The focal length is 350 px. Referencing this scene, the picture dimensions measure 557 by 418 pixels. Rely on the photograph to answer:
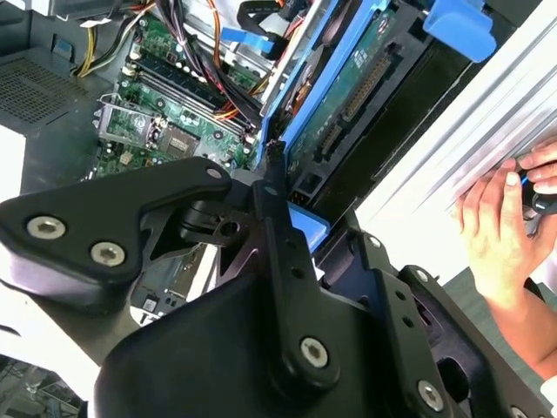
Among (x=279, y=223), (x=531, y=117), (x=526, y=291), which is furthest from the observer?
(x=526, y=291)

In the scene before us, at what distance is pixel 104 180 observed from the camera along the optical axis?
8.1 cm

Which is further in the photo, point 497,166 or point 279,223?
point 497,166

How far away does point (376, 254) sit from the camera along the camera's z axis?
4.58 inches

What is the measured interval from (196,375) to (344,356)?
0.032 m

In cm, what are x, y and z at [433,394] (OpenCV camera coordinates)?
(3.1, 3.7, 6.7)

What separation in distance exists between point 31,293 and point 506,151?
480mm

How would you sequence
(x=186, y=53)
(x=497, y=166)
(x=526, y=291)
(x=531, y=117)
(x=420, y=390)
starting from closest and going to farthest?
(x=420, y=390) < (x=186, y=53) < (x=531, y=117) < (x=497, y=166) < (x=526, y=291)

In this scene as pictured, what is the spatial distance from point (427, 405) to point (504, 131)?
42.6 cm

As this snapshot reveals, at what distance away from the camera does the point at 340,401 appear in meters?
0.063

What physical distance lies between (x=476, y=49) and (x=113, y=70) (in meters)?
0.405

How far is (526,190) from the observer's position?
39.7 cm

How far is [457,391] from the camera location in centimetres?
9.0

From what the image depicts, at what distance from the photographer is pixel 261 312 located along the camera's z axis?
7.4cm

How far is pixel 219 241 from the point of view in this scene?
4.30 inches

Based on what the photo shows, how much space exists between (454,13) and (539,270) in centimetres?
70.0

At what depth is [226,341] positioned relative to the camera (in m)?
0.064

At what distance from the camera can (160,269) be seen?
44.1cm

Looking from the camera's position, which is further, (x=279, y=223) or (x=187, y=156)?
(x=187, y=156)

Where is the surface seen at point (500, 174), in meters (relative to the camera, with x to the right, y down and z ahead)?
(0.266, -0.039, 0.407)

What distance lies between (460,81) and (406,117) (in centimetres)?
1.8

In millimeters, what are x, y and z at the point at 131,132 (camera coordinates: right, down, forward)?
(-179, -92, 424)

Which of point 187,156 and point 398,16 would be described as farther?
point 187,156
